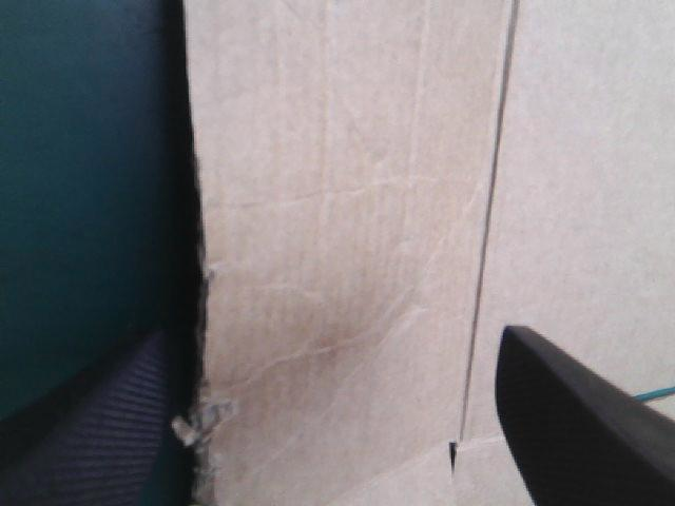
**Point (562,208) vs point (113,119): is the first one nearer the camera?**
no

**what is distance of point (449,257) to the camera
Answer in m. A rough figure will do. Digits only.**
0.16

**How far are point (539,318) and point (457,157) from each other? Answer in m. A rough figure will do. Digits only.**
0.07

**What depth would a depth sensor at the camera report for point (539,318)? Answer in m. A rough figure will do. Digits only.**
0.19

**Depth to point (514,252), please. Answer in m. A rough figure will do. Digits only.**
0.17

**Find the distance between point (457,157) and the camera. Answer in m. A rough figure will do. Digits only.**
0.15

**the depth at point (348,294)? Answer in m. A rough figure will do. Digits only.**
0.15

